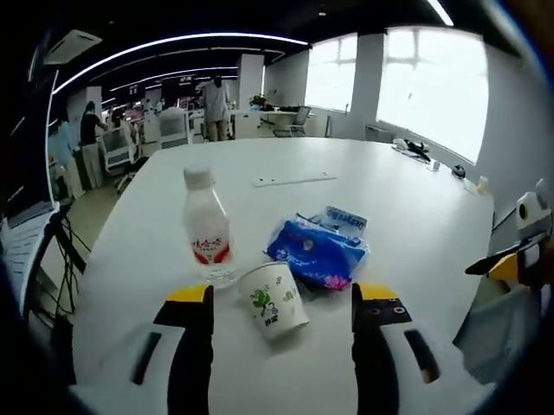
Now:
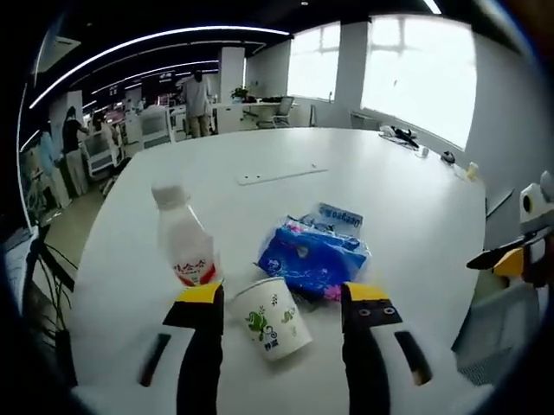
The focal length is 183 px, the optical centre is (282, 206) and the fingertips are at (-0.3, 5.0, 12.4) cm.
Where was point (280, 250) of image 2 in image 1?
[287, 241]
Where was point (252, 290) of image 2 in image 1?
[258, 271]
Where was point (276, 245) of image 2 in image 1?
[284, 236]
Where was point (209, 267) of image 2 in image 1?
[223, 246]
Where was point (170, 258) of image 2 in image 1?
[191, 234]
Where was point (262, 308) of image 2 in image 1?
[267, 286]
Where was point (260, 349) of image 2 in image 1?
[261, 326]
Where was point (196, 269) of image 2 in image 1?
[212, 246]
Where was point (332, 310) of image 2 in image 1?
[332, 301]
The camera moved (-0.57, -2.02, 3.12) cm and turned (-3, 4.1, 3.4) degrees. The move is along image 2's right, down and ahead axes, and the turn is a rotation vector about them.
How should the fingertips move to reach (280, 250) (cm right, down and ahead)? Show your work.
Match in image 1: (287, 241)
Lens distortion: small
Without the rotation = (287, 241) rotated by (3, -4.1, -3.4) degrees = (276, 231)
Parallax in y = 231 - 250 = -19 px
Pixels from centre = 231 - 206 = 25 px
Depth = (focal length * move down - pixels from centre * move ahead) / parallax = (183 * (-2.02) - 25 * 3.12) / (-19) = (-369.66 - 78) / (-19) = -447.66 / (-19) = 23.6 cm
Right of the camera ~ -0.4 cm
Down from the camera ~ 5.8 cm
Offset = (right, down, depth) - fingertips = (-0.4, 5.8, 23.6) - (-0.3, 5.0, 12.4) = (-0.1, 0.8, 11.2) cm
Between the fingers? no
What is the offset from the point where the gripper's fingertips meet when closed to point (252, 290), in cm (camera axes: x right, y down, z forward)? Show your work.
Match in image 1: (258, 271)
Lens distortion: too large to triangulate
Estimated depth ~ 17.2 cm
Right of the camera ~ -3.1 cm
Down from the camera ~ 8.7 cm
Offset = (right, down, depth) - fingertips = (-3.1, 8.7, 17.2) - (-0.3, 5.0, 12.4) = (-2.8, 3.7, 4.8) cm
Between the fingers? no
